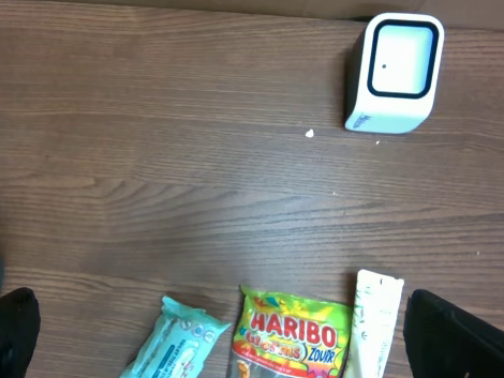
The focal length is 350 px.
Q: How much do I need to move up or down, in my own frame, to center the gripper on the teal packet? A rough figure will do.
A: down by 10 inches
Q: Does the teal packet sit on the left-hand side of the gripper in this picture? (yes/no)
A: yes
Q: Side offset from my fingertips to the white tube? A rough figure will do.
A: right by 7 inches
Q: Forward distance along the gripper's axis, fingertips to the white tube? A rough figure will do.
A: 9 inches
